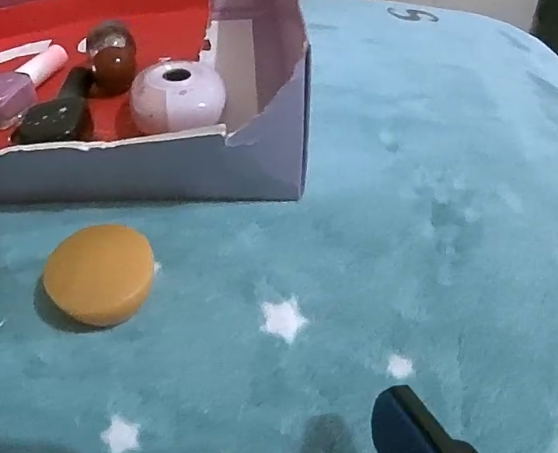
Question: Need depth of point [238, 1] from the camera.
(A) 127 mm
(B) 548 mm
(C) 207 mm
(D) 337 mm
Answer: (D)

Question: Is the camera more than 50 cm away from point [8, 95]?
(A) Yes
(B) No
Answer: (B)

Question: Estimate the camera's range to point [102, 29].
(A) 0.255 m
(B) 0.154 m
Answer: (A)

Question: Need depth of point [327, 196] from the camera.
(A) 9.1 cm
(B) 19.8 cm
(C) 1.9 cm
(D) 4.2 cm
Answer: (B)

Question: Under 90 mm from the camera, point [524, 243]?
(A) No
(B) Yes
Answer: (A)

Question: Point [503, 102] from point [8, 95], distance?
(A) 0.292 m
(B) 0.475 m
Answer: (A)

